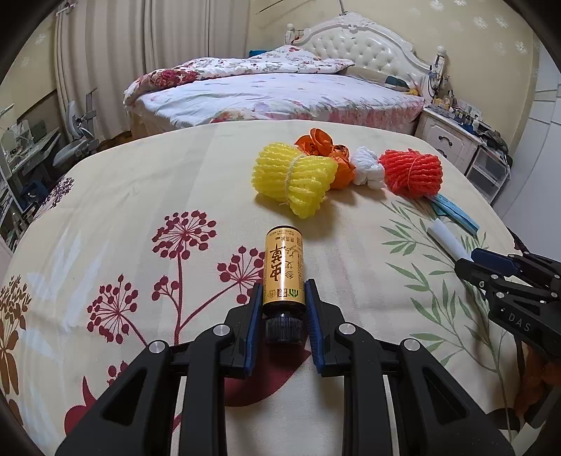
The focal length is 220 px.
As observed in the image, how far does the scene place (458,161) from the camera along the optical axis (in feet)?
3.861

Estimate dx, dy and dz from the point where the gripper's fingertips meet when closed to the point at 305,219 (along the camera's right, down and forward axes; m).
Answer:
(0.019, -0.049, 0.050)

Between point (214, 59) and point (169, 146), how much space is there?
1.699m

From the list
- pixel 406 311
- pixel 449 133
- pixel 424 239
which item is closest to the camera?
pixel 406 311

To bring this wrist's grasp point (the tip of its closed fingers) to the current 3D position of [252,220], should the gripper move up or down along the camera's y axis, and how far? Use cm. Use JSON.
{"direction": "up", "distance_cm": 4.8}

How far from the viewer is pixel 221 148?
0.260 metres

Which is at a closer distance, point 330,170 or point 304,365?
point 304,365

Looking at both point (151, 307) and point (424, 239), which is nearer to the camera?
point (151, 307)

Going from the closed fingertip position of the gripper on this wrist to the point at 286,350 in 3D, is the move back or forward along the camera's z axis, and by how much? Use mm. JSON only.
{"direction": "back", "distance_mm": 21}

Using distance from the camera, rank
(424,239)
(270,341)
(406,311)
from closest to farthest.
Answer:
(270,341) → (406,311) → (424,239)

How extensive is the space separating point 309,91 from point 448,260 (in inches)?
27.74

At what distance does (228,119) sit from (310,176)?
27.0 centimetres

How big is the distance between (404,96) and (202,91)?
133.9cm

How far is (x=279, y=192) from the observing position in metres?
0.171

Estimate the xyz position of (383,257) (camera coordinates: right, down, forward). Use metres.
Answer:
(0.079, 0.017, 0.157)

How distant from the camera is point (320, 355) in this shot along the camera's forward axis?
66mm

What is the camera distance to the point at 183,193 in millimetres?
197

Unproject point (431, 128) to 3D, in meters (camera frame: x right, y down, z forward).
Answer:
(1.131, -0.824, 1.204)

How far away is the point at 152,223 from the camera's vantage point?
0.168 metres

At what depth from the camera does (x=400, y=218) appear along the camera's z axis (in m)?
0.190

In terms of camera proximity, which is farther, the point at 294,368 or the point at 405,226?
the point at 405,226

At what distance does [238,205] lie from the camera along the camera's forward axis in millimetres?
188

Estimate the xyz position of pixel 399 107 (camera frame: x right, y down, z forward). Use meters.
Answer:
(0.643, -0.710, 0.906)

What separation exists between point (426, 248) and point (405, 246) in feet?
0.080

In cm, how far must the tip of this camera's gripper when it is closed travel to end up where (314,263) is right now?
3.4

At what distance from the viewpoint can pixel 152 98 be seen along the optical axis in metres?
0.693
